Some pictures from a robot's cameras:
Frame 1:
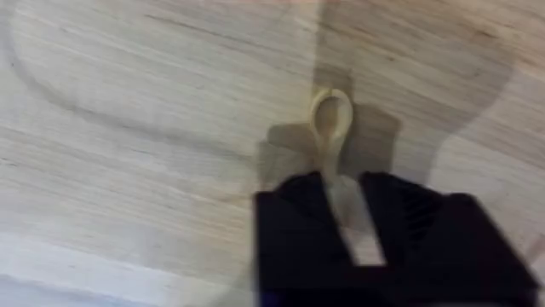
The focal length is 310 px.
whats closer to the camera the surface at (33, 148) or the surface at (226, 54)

the surface at (226, 54)

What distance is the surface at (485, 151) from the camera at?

199 mm

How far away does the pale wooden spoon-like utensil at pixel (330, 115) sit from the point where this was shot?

184 mm

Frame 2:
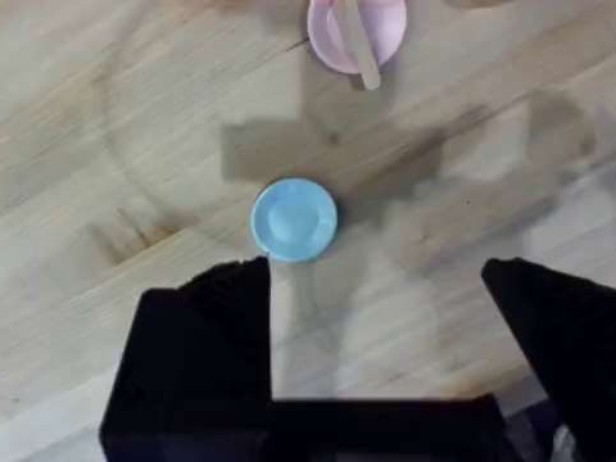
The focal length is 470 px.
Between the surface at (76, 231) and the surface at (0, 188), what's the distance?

74 mm

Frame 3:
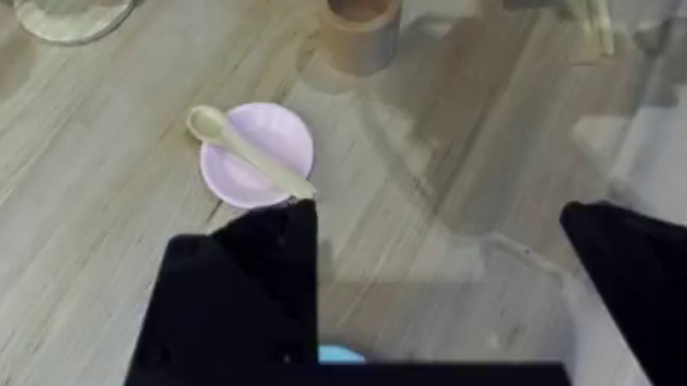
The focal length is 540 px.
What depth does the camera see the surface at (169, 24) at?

418 mm

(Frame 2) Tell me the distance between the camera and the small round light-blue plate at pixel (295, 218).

433 mm

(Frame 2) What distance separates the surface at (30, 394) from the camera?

463 mm

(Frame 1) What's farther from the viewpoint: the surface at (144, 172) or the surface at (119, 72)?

the surface at (144, 172)

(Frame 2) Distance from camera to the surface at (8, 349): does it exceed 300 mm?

yes

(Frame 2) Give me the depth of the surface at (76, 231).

418 mm

